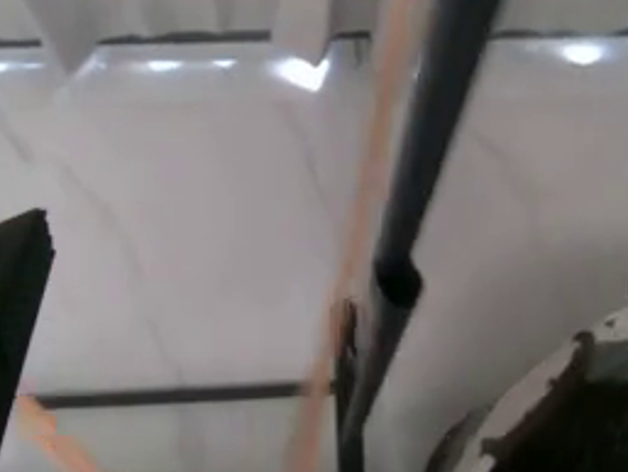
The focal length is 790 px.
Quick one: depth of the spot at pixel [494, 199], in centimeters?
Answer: About 126.7 cm.
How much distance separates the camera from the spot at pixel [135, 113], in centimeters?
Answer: About 131.4 cm.
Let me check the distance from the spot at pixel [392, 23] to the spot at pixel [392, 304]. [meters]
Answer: About 0.845 m.
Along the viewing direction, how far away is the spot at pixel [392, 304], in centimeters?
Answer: About 44.3 cm.
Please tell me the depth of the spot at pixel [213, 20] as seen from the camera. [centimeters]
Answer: About 131.4 cm.
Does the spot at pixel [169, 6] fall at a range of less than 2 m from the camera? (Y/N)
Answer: Y.
